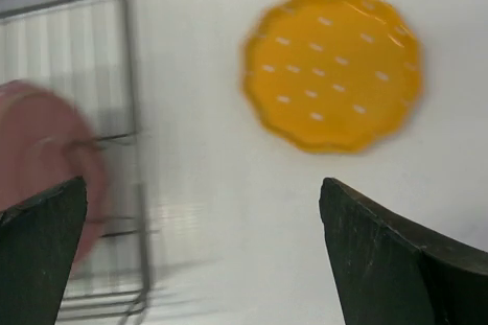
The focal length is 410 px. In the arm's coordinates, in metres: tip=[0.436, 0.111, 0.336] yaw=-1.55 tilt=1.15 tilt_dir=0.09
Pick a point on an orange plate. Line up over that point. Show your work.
Orange plate: at (330, 67)
Going straight down, the gripper lands at: (261, 229)
Offset right in the image: about 0.087 m
Offset up in the image: about 0.183 m
Image right, in the arm's axes = (cos(yaw), sin(yaw)) = (cos(-1.55), sin(-1.55)) = (0.021, -1.000)
Image up, in the arm's axes = (-sin(yaw), cos(yaw)) = (1.000, 0.021)
Move = offset right * image right + offset up * image up = 0.087 * (0.021, -1.000) + 0.183 * (1.000, 0.021) = (0.185, -0.083) m
Goal = tip + move = (0.436, 0.111) + (0.185, -0.083) = (0.621, 0.028) m
Length of the move = sqrt(0.185^2 + (-0.083)^2) = 0.203 m
Lined up already (within 0.02 m)? 0.203 >= 0.02, so no
